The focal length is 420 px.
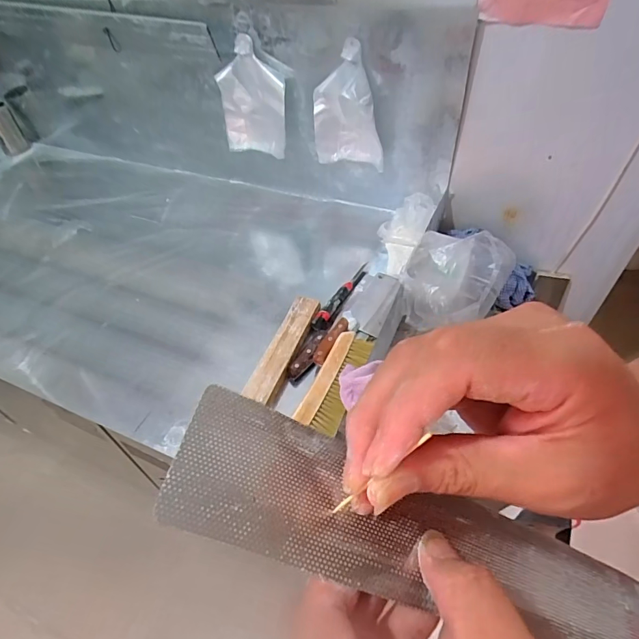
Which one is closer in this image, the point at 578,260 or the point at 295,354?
the point at 295,354

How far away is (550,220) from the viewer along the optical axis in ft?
3.630

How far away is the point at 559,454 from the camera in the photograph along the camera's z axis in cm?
15.3

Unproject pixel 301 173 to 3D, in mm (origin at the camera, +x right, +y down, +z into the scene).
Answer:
(-52, -421, 1209)

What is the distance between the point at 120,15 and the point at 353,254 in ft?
2.637

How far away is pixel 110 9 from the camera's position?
3.236 feet

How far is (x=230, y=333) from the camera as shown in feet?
2.913

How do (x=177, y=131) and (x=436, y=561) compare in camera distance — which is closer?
(x=436, y=561)

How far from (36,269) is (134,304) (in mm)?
338

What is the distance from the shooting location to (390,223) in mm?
1079

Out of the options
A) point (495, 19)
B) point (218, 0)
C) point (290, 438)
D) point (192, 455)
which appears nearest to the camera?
point (192, 455)

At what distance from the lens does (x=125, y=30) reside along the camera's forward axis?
0.997 meters

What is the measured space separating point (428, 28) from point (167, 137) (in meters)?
0.861

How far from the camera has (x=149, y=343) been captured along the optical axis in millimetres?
881

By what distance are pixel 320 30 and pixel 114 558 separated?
1565 mm

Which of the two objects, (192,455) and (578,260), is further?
(578,260)

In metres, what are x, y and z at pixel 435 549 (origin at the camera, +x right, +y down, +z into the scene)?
(0.049, 0.097, 0.178)

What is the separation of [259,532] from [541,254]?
47.34 inches

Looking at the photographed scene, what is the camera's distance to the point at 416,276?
820mm

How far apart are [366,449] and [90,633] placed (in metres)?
1.541

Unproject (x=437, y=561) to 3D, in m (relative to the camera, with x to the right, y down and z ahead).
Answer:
(0.048, 0.098, 0.170)

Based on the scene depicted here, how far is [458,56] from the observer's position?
89.3 cm

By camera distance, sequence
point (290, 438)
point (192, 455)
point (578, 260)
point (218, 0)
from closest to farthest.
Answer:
point (192, 455)
point (290, 438)
point (218, 0)
point (578, 260)
